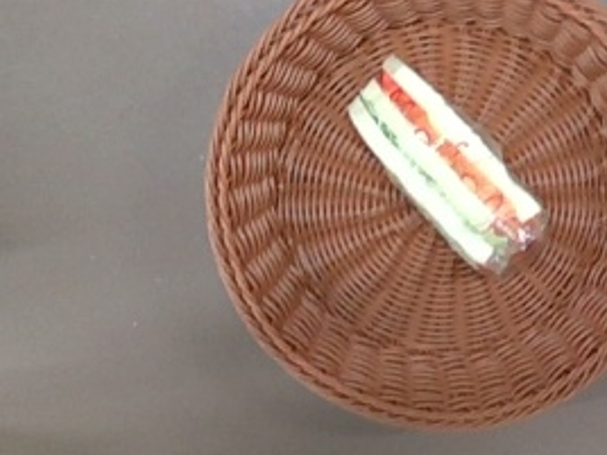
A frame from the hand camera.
Estimate the distance between the camera and pixel 141,342. Report lengths in mm. No need to be exact. Leave out the unit. 629
Quick check: how far is pixel 50,66 from pixel 519,84, in mm? No need to be exact. Leave out the unit. 301
What's the depth of pixel 50,66 in this frame, in mm? No need to be exact. Leave out the unit. 609
What's the distance from my viewpoint to pixel 270,424, in mm? No need to be exact. Leave out the unit. 626
